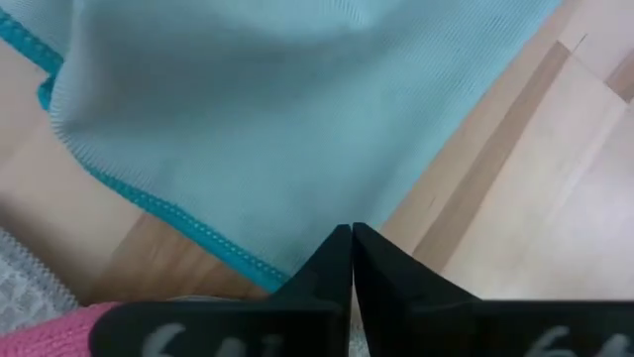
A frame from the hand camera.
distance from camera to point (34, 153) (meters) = 0.10
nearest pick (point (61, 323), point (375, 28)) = point (61, 323)
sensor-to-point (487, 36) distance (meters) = 0.12
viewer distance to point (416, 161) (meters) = 0.12
